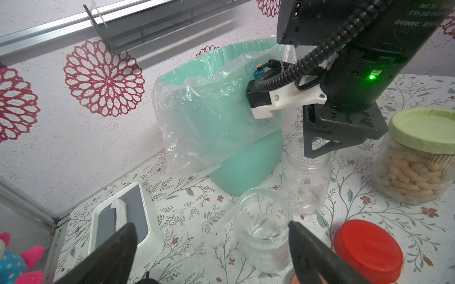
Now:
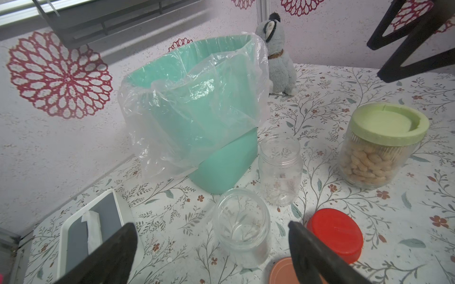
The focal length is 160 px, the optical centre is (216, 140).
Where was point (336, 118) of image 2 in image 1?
hidden
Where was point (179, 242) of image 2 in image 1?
[197, 238]
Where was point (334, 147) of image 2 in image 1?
[367, 157]
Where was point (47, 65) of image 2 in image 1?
[94, 69]
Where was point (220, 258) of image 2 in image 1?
[238, 259]
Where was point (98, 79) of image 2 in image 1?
[133, 81]
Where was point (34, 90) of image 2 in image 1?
[81, 90]
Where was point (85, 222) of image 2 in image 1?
[114, 209]
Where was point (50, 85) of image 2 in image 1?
[94, 86]
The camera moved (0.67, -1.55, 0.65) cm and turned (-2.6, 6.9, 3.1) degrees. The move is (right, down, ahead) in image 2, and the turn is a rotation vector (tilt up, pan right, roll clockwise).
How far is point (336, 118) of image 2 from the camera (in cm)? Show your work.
In image 1: hidden, so can't triangulate
Estimated depth ≈ 43.1 cm
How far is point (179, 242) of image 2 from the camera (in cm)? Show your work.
In image 1: (197, 238)
Lens distortion: small, but non-square pixels can throw off triangulation
Estimated depth ≈ 31.7 cm
